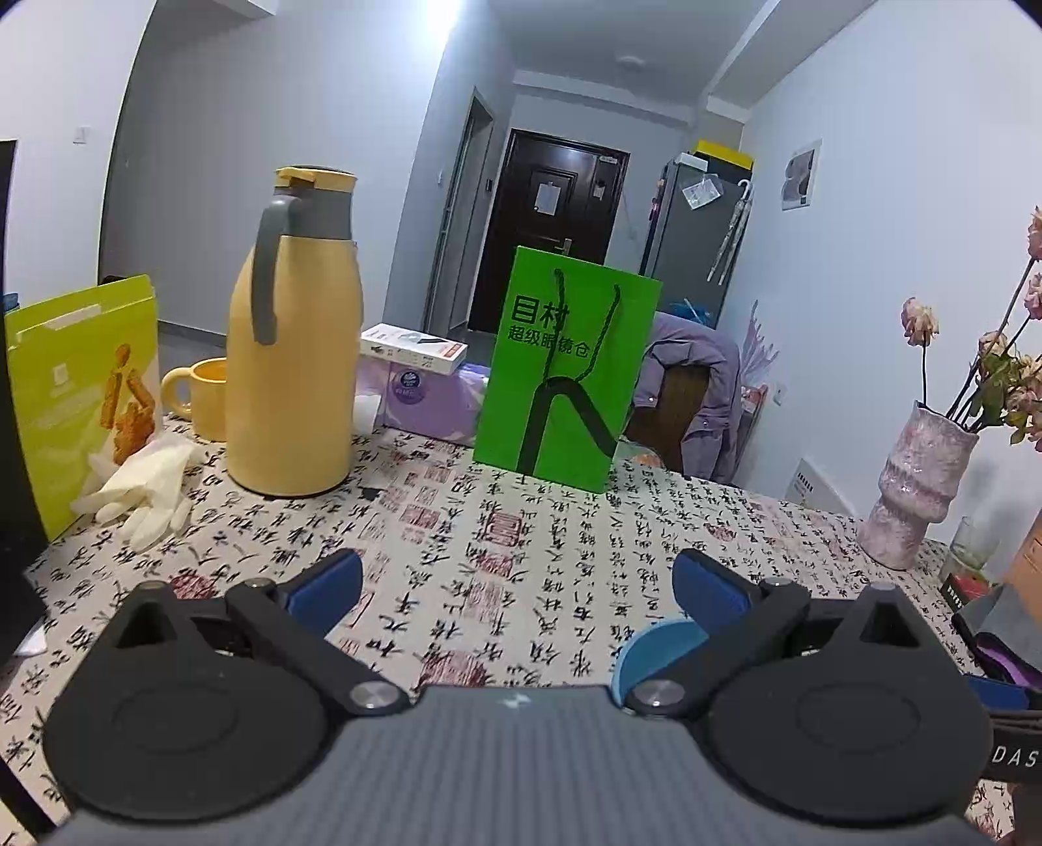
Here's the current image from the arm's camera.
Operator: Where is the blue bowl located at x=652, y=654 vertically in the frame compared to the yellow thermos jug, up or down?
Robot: down
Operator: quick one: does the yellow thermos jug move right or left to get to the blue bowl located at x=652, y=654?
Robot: right
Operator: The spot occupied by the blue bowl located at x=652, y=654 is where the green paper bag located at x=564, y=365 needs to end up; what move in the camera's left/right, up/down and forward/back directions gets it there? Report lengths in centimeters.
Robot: 3.6 cm right; 23.1 cm down; 28.1 cm back
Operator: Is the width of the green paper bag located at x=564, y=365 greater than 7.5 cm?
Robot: yes
